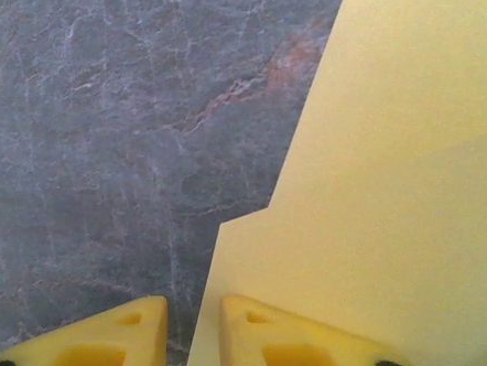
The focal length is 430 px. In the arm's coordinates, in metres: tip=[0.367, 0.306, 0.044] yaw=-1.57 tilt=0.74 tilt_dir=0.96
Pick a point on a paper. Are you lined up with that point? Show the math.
Paper: at (398, 234)
Where the gripper would land if lowered straight down: (246, 286)
Error right in the image ≈ 0.036 m
Error up in the image ≈ 0.019 m
Image right, in the arm's axes = (cos(yaw), sin(yaw)) = (cos(-1.57), sin(-1.57)) = (0.001, -1.000)
Image up, in the arm's axes = (-sin(yaw), cos(yaw)) = (1.000, 0.001)
Move = error right × image right + error up × image up = 0.036 × (0.001, -1.000) + 0.019 × (1.000, 0.001) = (0.019, -0.036) m
Target = tip + move = (0.367, 0.306) + (0.019, -0.036) = (0.386, 0.270) m
Distance to move = √(0.019² + (-0.036)²) = 0.041 m
Lined up (within 0.02 m)? 0.041 ≥ 0.02, so no
